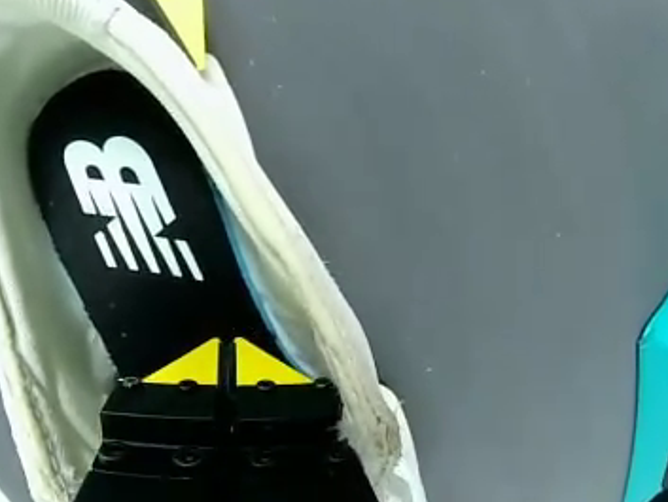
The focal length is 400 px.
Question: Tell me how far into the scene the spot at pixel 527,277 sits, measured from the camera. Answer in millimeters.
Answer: 192

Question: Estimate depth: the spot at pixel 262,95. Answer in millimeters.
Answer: 156

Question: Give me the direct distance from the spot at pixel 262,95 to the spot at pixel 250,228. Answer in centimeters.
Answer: 9.8

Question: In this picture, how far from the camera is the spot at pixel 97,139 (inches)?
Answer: 4.4

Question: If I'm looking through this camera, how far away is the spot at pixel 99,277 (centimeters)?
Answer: 11.7

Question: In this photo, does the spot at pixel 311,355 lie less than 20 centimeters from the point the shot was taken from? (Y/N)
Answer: Y

